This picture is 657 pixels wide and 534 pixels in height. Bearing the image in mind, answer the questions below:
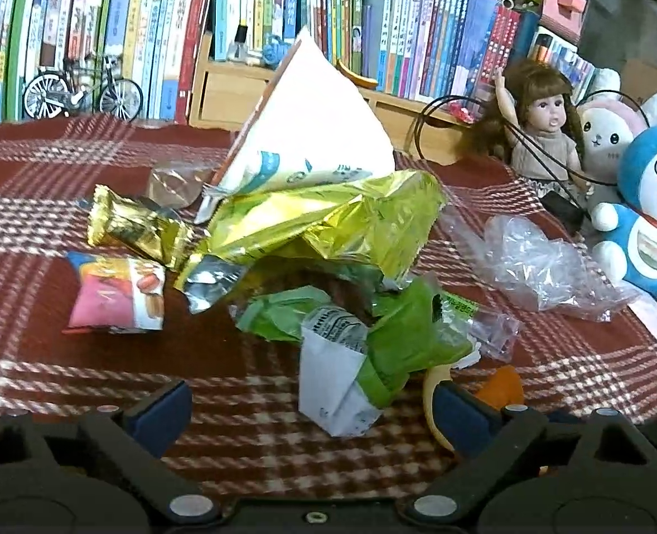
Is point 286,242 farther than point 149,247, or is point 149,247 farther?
point 149,247

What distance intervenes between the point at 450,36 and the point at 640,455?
68.2 centimetres

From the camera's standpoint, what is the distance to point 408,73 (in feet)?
1.940

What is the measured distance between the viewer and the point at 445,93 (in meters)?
0.646

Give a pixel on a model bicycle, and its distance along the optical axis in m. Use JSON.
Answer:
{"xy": [82, 92], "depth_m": 0.461}

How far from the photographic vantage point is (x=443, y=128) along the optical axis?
0.636 m

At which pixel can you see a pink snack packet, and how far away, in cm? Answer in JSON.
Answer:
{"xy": [118, 296], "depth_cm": 18.3}

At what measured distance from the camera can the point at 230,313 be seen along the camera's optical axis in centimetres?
21.5

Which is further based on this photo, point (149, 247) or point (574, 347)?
point (574, 347)

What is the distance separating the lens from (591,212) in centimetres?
47.8

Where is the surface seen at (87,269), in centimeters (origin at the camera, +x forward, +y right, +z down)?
(18.4, -12.0, 0.0)

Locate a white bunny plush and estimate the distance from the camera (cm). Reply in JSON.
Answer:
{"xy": [609, 134], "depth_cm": 54.0}

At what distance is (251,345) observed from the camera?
21.7 centimetres

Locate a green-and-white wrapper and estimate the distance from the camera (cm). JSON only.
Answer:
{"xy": [347, 374], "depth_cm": 16.6}

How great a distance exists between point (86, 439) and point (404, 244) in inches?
5.13

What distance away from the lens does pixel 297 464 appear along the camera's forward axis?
0.166 m

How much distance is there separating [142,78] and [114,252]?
0.382m

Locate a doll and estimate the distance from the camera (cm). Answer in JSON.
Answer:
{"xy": [542, 128], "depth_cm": 55.0}

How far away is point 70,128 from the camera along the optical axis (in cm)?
40.6

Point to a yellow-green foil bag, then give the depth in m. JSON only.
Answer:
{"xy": [319, 229], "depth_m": 0.170}

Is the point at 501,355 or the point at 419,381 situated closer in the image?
the point at 419,381

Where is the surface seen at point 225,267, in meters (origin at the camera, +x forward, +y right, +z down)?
(0.184, -0.047, 0.000)

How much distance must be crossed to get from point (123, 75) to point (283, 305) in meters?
0.486
